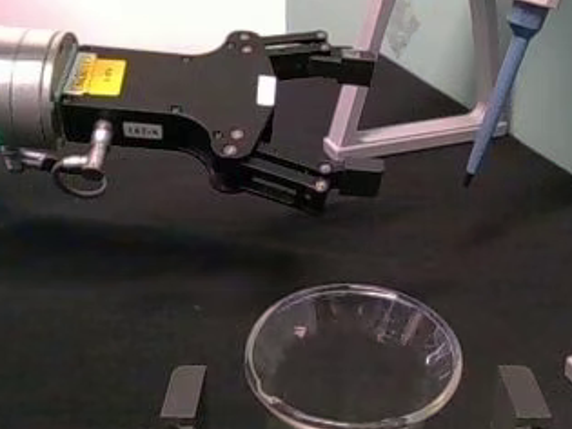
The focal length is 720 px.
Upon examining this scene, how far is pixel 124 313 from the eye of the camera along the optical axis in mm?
393

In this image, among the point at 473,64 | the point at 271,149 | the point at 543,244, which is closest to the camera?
the point at 271,149

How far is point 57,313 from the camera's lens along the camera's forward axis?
1.292ft

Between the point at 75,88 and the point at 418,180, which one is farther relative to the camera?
the point at 418,180

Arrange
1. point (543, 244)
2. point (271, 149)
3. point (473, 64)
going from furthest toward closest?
1. point (473, 64)
2. point (543, 244)
3. point (271, 149)

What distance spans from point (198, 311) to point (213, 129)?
0.121 m

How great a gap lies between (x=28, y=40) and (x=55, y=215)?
7.26 inches

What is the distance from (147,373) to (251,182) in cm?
10.9

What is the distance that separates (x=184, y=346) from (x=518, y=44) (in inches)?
9.13

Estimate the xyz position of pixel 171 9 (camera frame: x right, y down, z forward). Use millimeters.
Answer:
(-163, -292, 1010)

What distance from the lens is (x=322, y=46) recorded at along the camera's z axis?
36.4 cm

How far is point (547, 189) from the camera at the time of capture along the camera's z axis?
0.515 meters

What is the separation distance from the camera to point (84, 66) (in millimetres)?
332

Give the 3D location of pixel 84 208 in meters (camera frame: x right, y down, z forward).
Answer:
(-0.136, -0.005, 0.492)

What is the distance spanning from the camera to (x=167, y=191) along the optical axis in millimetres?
512

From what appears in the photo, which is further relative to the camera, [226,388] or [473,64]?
[473,64]

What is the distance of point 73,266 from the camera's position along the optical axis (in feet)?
1.414

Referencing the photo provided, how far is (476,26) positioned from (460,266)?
225mm

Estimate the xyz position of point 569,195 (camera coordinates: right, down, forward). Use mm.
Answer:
(206, -14, 510)

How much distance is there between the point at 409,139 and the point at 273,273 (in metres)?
0.204

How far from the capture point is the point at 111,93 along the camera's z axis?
32.2 centimetres

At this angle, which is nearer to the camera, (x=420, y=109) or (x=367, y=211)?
(x=367, y=211)

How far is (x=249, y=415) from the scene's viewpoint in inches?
12.97
